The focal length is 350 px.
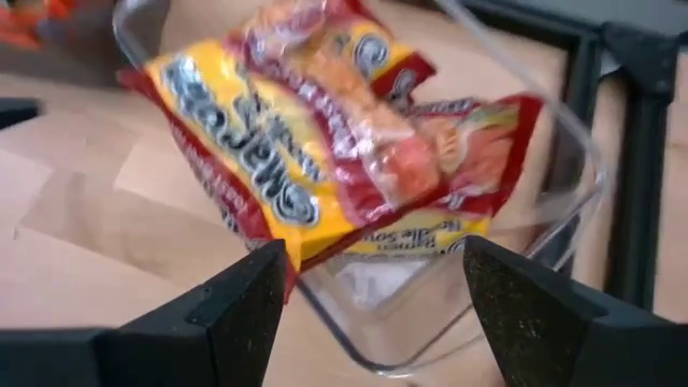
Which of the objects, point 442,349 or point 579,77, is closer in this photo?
point 442,349

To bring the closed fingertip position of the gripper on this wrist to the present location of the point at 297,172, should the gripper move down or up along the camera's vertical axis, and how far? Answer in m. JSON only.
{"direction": "up", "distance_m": 0.027}

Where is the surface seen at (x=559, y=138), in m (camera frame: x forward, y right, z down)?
(0.261, 0.164, -0.042)

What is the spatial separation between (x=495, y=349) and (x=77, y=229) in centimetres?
28.0

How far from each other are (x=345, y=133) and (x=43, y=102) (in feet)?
0.912

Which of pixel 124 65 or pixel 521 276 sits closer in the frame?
pixel 521 276

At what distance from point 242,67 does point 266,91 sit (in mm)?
16

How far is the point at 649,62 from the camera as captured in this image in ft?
0.854

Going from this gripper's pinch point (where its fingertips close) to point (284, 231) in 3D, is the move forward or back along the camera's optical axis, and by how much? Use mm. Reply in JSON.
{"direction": "forward", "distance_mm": 22}

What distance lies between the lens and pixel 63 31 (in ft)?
0.717

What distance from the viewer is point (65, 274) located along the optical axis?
0.239m

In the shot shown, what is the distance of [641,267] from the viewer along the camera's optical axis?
0.221 meters

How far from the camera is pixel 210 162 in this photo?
0.467ft

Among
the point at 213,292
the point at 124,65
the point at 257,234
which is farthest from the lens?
the point at 124,65

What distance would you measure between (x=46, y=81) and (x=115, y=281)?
0.587 feet

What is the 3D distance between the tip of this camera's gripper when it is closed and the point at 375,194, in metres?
0.036

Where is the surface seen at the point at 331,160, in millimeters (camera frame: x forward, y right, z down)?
(141, -5, -13)

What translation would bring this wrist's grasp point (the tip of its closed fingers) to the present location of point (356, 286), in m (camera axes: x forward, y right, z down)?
(0.127, -0.002, 0.044)

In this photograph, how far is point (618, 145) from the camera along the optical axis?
0.837 feet

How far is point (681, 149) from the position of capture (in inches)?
9.78

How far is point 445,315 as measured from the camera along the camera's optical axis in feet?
0.753

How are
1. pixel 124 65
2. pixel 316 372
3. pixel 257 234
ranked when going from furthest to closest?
pixel 124 65 > pixel 316 372 > pixel 257 234

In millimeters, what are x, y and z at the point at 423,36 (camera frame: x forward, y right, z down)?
(294, 68, -134)

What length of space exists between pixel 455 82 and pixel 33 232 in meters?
0.335

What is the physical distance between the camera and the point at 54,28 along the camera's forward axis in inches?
8.44

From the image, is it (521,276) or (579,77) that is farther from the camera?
(579,77)

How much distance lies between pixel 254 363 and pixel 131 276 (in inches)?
8.22
